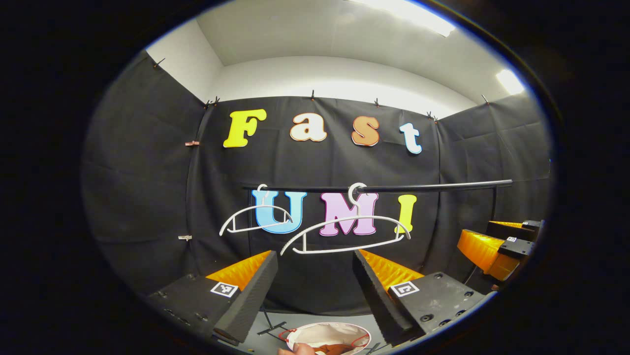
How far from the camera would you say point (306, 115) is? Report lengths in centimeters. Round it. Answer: Around 100 cm
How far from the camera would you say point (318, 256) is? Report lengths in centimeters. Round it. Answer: Around 84 cm
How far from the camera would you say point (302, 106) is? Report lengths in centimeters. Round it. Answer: Around 101 cm
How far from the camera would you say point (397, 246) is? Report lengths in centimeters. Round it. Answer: Around 87 cm
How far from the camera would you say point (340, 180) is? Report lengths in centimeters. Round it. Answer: Around 95 cm
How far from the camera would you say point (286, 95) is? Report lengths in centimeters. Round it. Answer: Around 108 cm
